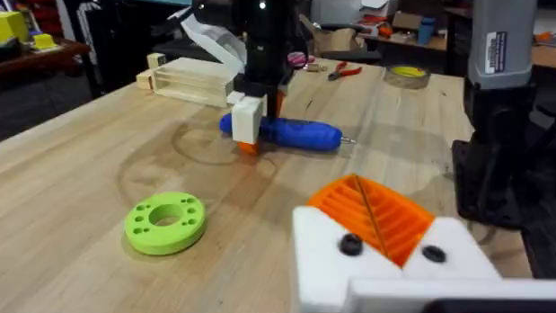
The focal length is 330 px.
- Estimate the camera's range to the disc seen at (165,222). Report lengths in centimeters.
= 38.6
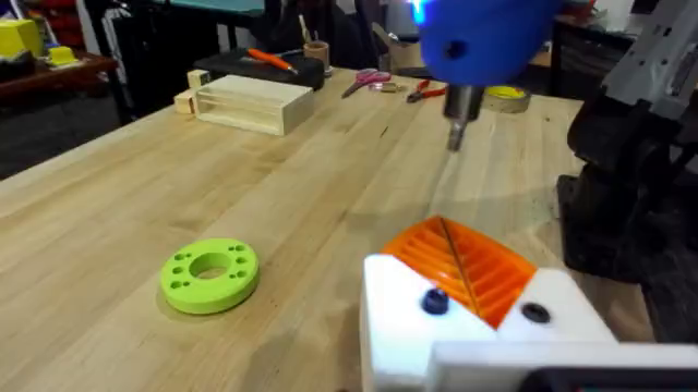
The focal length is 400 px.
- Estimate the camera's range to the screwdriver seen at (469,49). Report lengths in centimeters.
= 10.4
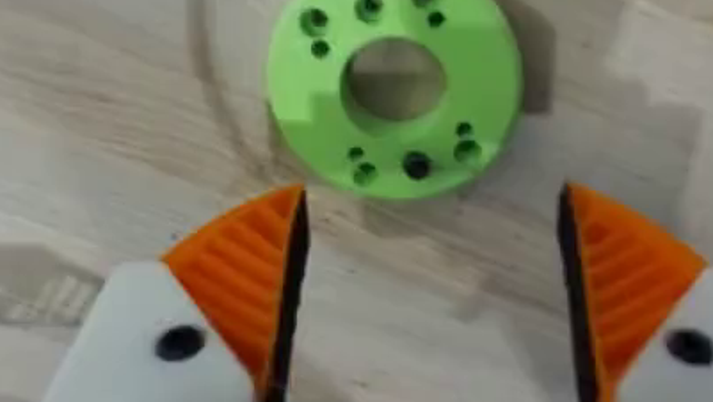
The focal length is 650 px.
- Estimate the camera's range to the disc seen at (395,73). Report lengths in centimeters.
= 23.7
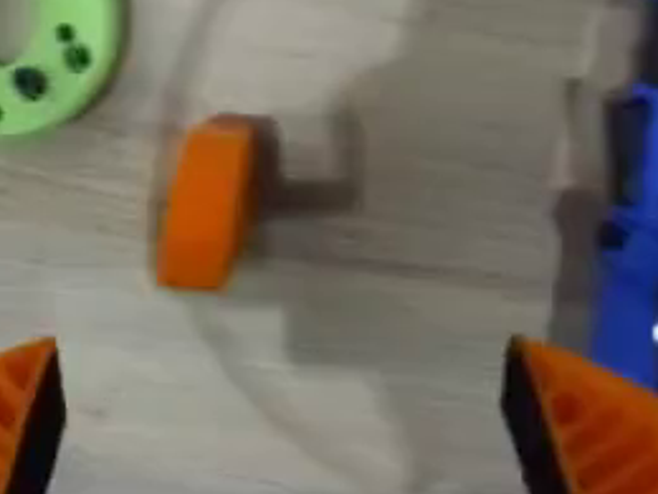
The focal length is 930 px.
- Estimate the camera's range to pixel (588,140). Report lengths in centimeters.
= 34.0
